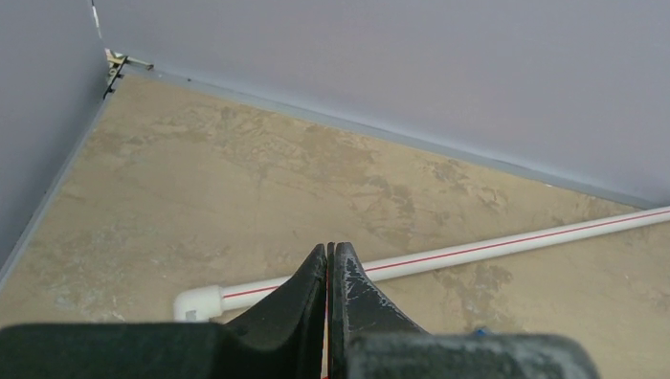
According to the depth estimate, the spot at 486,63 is 51.7 cm from the camera.
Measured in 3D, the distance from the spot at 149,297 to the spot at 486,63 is 48.9 cm.
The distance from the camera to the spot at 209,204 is 52.4 cm.
